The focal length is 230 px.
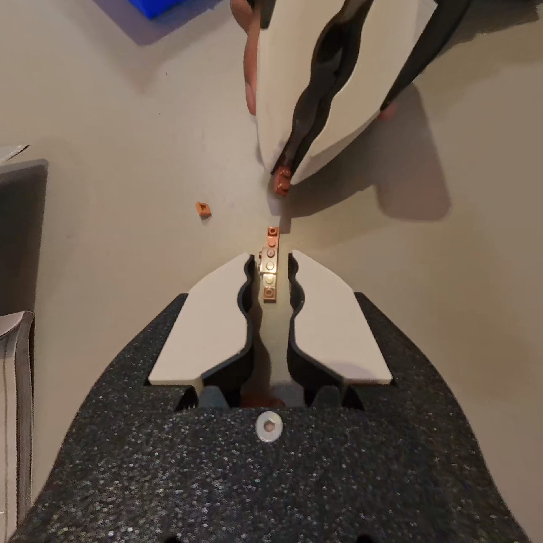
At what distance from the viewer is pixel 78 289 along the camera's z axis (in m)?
0.15

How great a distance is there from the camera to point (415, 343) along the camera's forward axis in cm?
13.5

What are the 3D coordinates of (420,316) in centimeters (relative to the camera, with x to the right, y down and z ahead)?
(9.1, 2.7, 13.8)

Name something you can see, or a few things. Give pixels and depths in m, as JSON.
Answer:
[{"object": "grey box", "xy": [23, 220], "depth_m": 0.164}]

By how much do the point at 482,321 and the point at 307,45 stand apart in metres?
0.17

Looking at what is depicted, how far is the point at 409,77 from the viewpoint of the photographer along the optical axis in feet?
0.35

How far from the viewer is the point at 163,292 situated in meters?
0.15

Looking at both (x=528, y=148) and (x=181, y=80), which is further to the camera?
(x=181, y=80)

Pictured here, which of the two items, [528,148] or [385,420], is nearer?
[385,420]

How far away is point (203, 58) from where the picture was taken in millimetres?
196

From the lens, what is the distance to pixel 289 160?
16.1cm

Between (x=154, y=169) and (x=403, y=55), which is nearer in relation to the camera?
(x=403, y=55)

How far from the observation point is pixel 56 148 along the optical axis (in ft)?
0.59

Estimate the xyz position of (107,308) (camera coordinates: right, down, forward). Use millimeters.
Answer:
(-105, 24, 147)

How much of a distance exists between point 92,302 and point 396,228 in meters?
0.21

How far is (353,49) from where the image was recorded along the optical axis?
10.5 cm

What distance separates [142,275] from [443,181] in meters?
0.22

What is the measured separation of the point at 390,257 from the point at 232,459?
14.1cm
